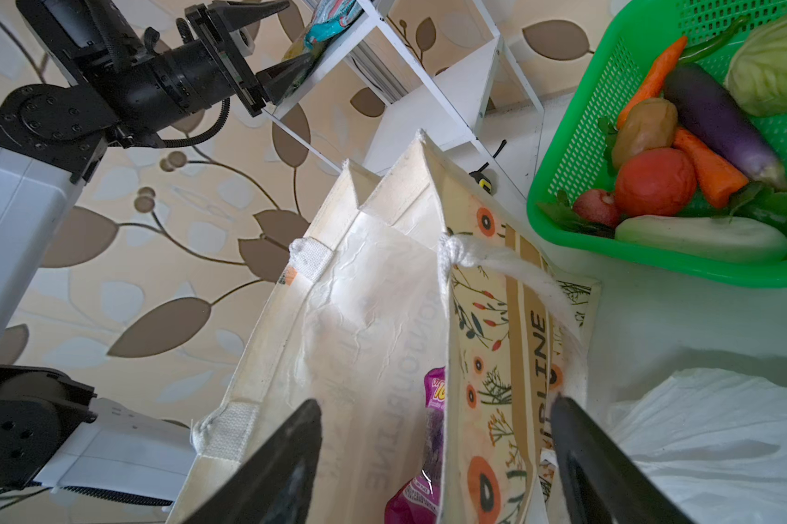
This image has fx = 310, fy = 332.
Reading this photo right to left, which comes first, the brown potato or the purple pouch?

The brown potato

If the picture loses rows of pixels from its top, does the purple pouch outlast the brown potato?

Yes

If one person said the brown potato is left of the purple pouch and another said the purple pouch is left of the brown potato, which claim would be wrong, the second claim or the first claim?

The first claim

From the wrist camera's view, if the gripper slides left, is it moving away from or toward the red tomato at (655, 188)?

Away from

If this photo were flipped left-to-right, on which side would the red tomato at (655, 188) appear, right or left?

Left

